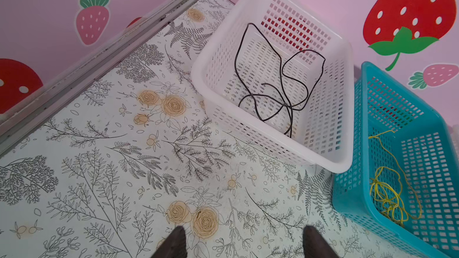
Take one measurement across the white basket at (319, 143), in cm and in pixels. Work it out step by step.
Physical size ≈ 26.5 cm
Edges: (215, 31), (353, 134)
Size in pixels = √((353 − 215)² + (134 − 31)²) = 172 px
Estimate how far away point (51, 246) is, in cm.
21.1
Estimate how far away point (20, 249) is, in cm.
20.2
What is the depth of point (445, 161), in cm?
43.2
